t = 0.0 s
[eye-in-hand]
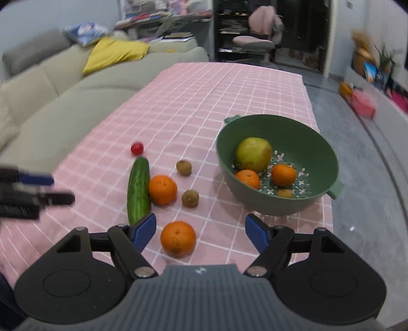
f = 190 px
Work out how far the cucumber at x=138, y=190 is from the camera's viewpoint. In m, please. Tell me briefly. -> It's 0.288m away.
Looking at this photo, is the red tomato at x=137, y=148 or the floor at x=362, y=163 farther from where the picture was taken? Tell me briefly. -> The floor is further away.
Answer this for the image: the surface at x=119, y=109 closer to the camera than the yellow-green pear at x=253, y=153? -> no
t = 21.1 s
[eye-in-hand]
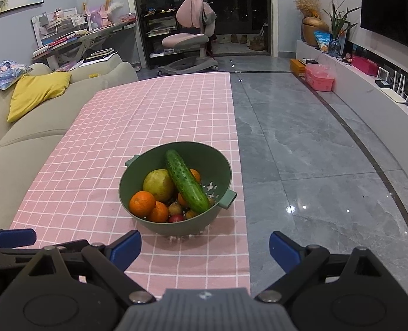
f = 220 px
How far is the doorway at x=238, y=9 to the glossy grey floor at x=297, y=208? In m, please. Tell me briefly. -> 3.674m
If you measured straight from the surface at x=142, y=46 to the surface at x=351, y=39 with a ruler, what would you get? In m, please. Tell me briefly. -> 2.407m or so.
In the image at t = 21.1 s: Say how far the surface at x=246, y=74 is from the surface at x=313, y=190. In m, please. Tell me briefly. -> The distance is about 1.604m.
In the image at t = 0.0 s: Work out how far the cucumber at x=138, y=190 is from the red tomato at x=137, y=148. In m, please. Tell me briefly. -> Around 0.135m.
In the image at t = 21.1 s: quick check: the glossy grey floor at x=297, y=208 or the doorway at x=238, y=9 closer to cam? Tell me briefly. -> That's the glossy grey floor.
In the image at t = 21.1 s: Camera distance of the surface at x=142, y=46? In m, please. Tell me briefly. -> Its depth is about 2.482m.
